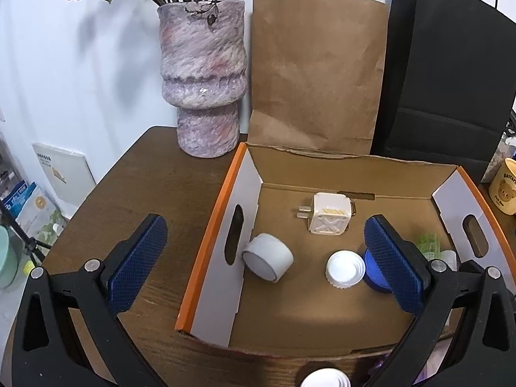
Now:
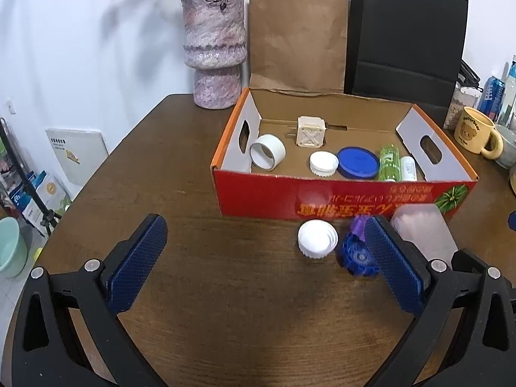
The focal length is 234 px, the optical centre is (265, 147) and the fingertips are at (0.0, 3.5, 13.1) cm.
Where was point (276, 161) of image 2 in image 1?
[279, 274]
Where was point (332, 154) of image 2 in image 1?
[357, 255]
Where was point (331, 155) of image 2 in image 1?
[355, 257]
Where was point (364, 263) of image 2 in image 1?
out of view
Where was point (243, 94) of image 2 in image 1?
[238, 155]
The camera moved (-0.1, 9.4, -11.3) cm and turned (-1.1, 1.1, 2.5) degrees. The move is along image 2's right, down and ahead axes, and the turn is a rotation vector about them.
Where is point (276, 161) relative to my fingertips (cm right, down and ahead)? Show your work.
Same point in image 1: (279, 274)
Lens distortion: too large to triangulate
Depth by eye ≈ 30.3 cm
Right of the camera = (x - centre x) × depth / focal length = (276 - 265) × 30.3 / 234 = 1.4 cm
Down from the camera = (y - centre y) × depth / focal length = (161 - 147) × 30.3 / 234 = 1.8 cm
From the fingertips = (right, down, depth) - fingertips = (1.4, 1.8, 30.3) - (0.0, 3.5, 13.1) = (1.4, -1.7, 17.2) cm
Would the fingertips close on that exact spot? no
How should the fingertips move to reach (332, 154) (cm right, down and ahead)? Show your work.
Same point in image 1: (357, 255)
Lens distortion: too large to triangulate
Depth by eye ≈ 32.8 cm
Right of the camera ≈ 9.8 cm
Down from the camera ≈ 1.0 cm
From the fingertips = (right, down, depth) - fingertips = (9.8, 1.0, 32.8) - (0.0, 3.5, 13.1) = (9.8, -2.5, 19.7) cm
Would the fingertips close on that exact spot? no
